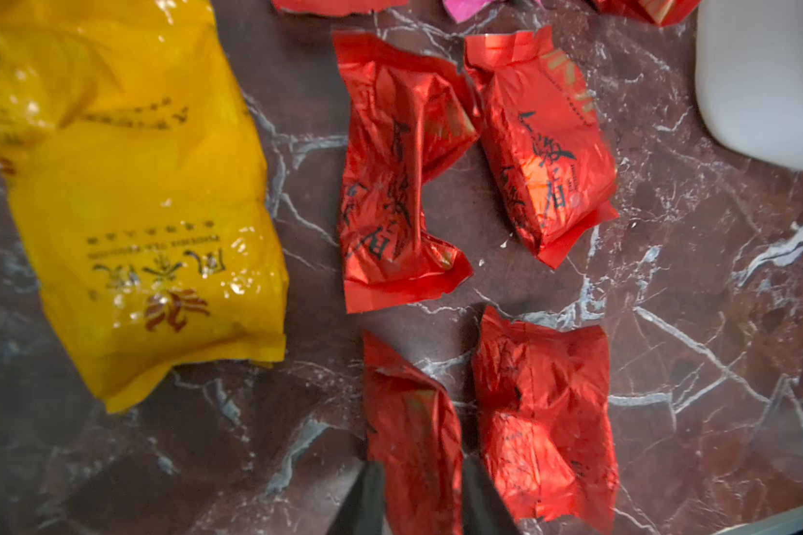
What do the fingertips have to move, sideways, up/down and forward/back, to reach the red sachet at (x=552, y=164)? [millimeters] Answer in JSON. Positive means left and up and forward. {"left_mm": -56, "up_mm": 70, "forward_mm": 83}
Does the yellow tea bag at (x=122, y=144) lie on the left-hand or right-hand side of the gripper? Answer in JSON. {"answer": "left"}
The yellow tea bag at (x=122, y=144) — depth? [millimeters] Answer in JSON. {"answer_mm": 87}
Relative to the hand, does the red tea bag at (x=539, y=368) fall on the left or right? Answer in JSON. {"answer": "right"}
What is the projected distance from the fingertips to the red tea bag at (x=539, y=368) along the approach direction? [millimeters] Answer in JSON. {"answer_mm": 37}
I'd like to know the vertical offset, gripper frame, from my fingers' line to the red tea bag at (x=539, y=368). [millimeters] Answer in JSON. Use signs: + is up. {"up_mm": 6}
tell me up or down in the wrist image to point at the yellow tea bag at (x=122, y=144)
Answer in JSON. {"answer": "up"}
